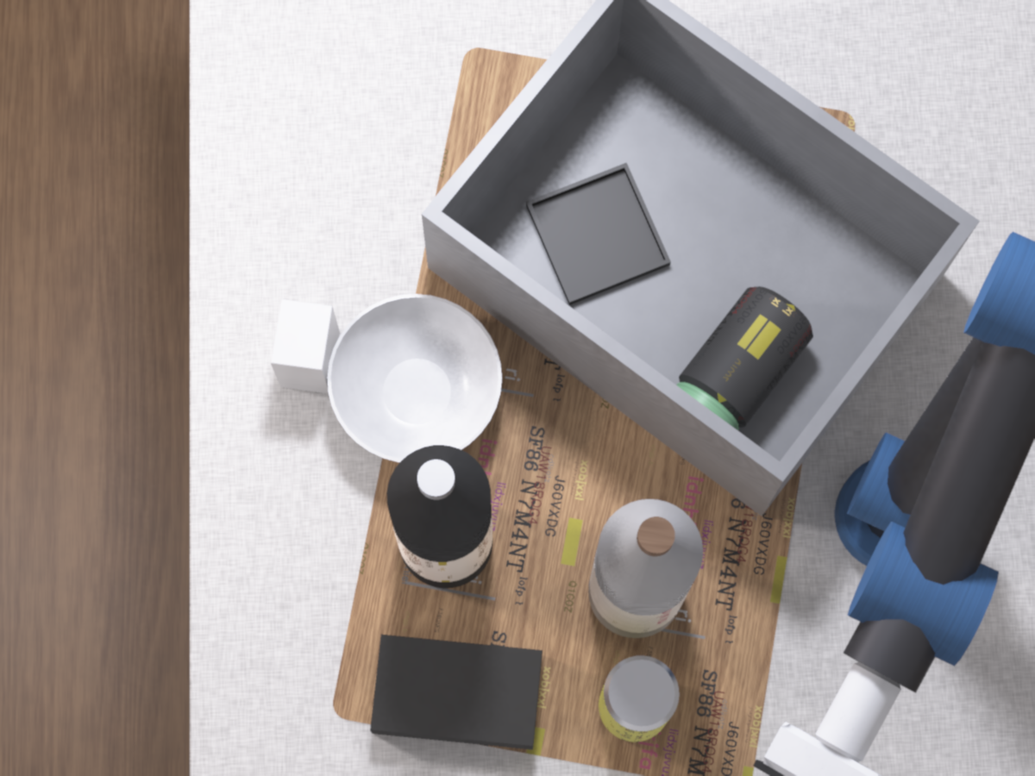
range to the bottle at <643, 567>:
1.85 m
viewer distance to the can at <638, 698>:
1.98 m
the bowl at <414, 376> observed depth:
2.16 m
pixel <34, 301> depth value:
2.85 m
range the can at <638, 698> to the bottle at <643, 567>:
0.18 m
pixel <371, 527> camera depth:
2.13 m
